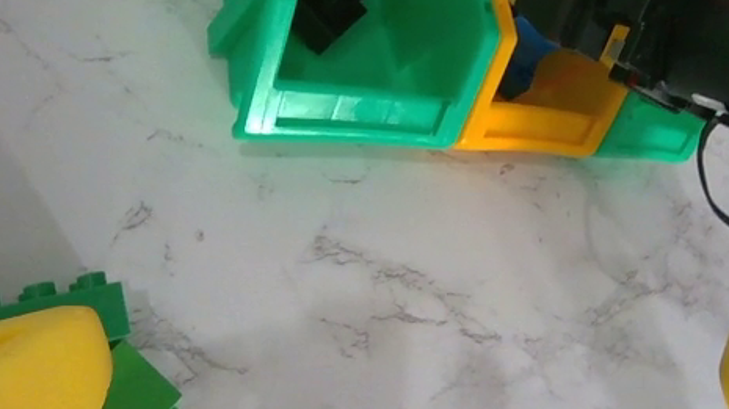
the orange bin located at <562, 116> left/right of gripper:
right
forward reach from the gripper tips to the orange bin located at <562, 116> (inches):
10.3
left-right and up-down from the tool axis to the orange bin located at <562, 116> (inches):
3.4 to the right, 3.5 down
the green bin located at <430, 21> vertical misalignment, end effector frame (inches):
1.2 down
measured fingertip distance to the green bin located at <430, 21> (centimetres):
26.0
